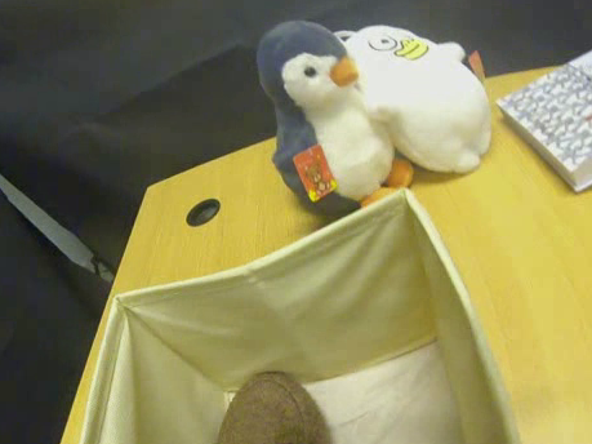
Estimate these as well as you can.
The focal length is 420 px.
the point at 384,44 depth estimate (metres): 0.410
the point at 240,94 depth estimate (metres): 0.720
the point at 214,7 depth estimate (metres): 0.613
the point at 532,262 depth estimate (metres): 0.348
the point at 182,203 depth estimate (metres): 0.670
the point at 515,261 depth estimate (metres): 0.357
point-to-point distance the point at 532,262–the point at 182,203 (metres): 0.520
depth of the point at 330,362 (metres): 0.302
